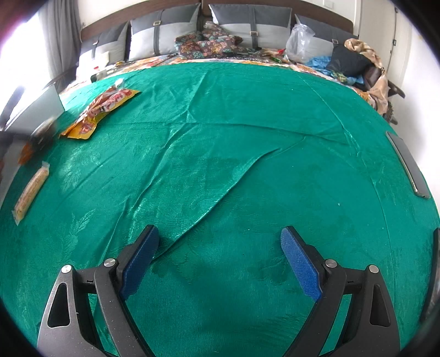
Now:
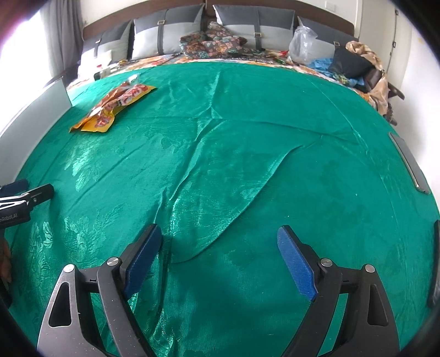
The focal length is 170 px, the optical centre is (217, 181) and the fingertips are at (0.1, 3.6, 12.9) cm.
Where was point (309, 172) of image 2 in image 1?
[281, 179]
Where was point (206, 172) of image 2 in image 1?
[168, 180]
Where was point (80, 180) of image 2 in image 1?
[62, 187]
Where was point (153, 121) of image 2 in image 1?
[130, 127]
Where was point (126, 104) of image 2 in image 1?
[109, 110]
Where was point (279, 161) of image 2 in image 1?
[247, 167]
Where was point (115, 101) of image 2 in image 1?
[98, 107]
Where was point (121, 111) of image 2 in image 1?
[104, 117]
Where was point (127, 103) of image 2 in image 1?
[110, 108]
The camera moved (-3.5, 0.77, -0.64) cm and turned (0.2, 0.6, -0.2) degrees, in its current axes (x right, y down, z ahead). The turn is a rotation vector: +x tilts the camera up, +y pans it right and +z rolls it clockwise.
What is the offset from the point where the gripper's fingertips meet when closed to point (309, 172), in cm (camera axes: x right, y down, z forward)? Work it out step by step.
Same point in image 1: (281, 179)
Lens distortion: too large to triangulate
Depth by eye ≈ 15.1 cm
Right of the camera ≈ 9.1 cm
Down from the camera ≈ -0.9 cm
Offset = (right, down, depth) - fingertips = (9.1, -0.9, 15.1) - (0.1, 3.6, 12.9) = (9.0, -4.5, 2.2) cm
Between the fingers? no
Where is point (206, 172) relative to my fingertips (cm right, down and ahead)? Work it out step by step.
Same point in image 1: (168, 180)
Lens distortion: small
Without the rotation = (168, 180) rotated by (-0.2, -0.6, 0.2) degrees = (166, 180)
Disparity in x = 166 - 206 = -40 px
Pixels from centre = 166 - 217 = -51 px
Depth = (focal length × move right - pixels from centre × move ahead) / disparity = (170 × (-3.5) - (-51) × (-0.64)) / (-40) = (-595 - 32.64) / (-40) = -627.64 / (-40) = 15.7 cm
Right of the camera = (x - centre x) × depth / focal length = (206 - 217) × 15.7 / 170 = -1.0 cm
Down from the camera = (y - centre y) × depth / focal length = (172 - 181) × 15.7 / 170 = -0.8 cm
Offset = (right, down, depth) - fingertips = (-1.0, -0.8, 15.7) - (0.1, 3.6, 12.9) = (-1.1, -4.4, 2.8) cm
Between the fingers? no
